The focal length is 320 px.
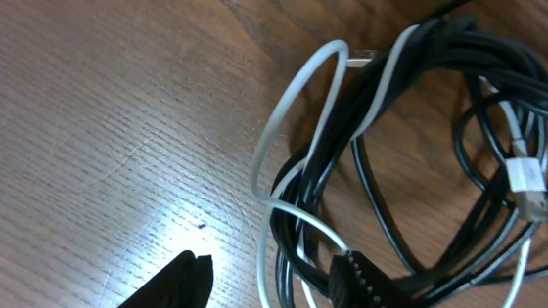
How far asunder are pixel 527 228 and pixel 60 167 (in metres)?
0.237

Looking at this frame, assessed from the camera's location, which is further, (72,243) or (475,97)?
(72,243)

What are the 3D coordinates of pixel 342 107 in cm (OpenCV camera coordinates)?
(2.6, -1.8, 12.1)

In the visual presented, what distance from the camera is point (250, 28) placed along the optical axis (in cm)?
14.8

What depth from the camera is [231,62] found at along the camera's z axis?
0.151 m

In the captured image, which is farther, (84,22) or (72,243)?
(72,243)

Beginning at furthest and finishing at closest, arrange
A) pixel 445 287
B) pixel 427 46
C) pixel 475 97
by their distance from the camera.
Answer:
pixel 445 287, pixel 475 97, pixel 427 46

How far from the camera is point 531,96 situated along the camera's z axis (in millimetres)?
127

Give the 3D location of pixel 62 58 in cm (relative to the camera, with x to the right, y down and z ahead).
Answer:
(-10.0, -4.5, 14.9)

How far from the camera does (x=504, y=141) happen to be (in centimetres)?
16.3

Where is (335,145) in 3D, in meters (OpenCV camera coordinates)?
(0.024, -0.003, 0.126)

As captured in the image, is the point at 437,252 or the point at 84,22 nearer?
the point at 84,22

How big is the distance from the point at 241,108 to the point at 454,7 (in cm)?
11.0

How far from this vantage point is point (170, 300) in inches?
2.79

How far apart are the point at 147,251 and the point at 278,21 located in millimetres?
138

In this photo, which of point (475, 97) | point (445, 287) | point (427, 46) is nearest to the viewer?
point (427, 46)

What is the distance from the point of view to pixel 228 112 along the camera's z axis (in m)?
0.156

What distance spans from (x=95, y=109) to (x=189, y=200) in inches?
2.54

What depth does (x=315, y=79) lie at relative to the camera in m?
0.154

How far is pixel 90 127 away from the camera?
15.6 centimetres

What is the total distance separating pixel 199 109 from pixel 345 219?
0.314 ft

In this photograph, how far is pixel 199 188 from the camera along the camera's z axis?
0.540 ft

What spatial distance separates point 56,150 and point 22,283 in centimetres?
8.3
